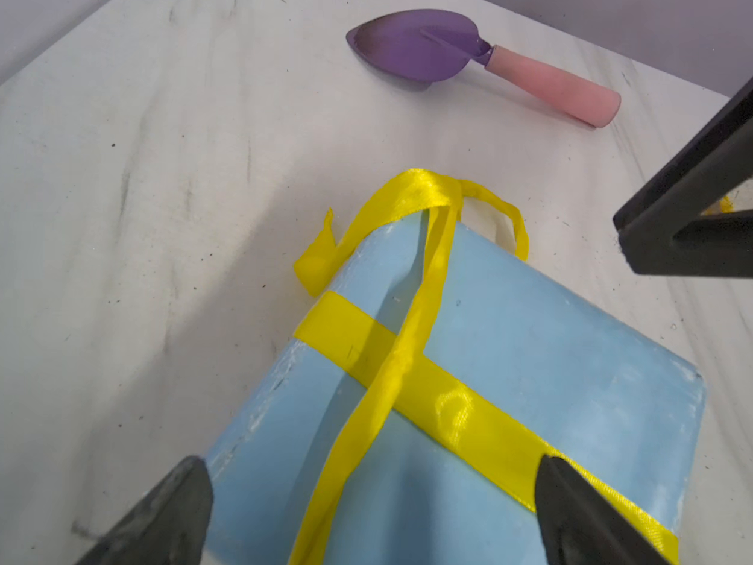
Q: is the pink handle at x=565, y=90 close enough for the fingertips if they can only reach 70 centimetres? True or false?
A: True.
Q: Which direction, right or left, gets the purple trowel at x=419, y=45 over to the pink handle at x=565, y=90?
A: Right.
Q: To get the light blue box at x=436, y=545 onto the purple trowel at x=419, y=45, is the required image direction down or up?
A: Up.
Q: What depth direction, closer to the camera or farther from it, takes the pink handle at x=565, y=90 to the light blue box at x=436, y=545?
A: Closer.
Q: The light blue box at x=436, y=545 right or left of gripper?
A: Right.
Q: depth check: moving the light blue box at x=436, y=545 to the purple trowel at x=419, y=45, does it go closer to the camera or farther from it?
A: Farther.
